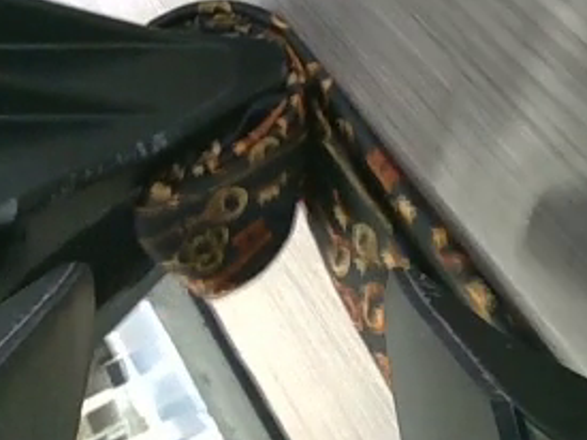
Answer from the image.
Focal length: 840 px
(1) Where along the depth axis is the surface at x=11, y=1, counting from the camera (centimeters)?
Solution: 16.8 cm, roughly.
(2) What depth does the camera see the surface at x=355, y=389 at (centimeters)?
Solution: 25.7 cm.
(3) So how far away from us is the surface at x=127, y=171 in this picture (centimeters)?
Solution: The depth is 15.6 cm.
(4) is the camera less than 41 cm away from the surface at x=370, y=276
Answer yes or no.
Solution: yes
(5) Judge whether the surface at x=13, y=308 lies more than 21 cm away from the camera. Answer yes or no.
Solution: no
